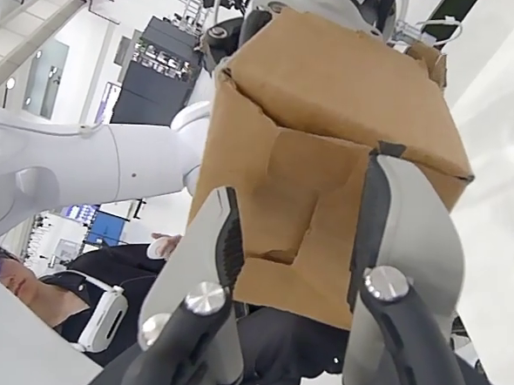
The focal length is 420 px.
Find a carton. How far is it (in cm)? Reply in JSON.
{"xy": [313, 94], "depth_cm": 13.1}
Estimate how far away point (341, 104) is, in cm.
13.4
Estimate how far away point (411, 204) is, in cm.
9.6
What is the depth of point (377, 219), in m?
0.10
